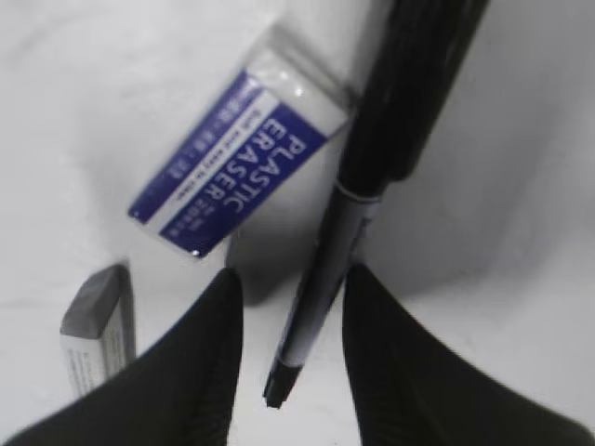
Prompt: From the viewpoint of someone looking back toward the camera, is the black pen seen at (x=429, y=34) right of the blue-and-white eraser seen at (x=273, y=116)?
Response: No.

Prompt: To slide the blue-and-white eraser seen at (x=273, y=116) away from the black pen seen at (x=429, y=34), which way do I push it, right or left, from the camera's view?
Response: Left.

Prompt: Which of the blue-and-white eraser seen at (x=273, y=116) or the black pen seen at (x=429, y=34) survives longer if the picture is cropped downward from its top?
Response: The blue-and-white eraser.

